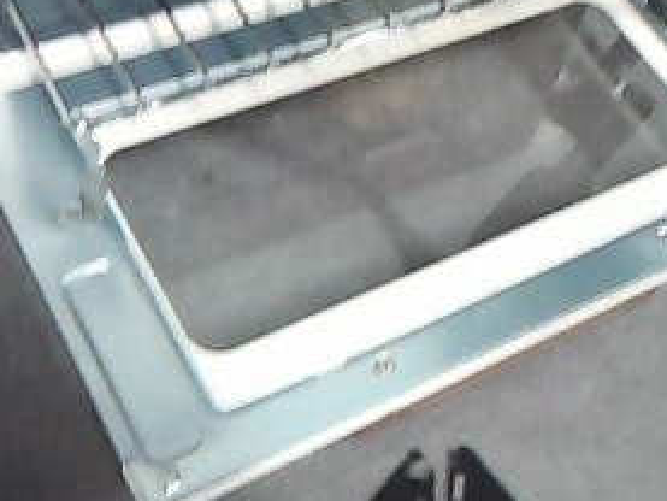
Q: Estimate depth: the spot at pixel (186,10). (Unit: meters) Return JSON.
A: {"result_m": 0.402}
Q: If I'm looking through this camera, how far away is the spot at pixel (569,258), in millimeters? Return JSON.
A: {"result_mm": 387}
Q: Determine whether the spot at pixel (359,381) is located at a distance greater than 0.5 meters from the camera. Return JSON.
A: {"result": false}
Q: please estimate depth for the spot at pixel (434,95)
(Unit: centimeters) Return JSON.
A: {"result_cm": 46.9}
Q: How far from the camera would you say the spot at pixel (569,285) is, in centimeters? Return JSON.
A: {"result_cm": 37.9}
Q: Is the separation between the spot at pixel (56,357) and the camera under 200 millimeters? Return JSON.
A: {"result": false}
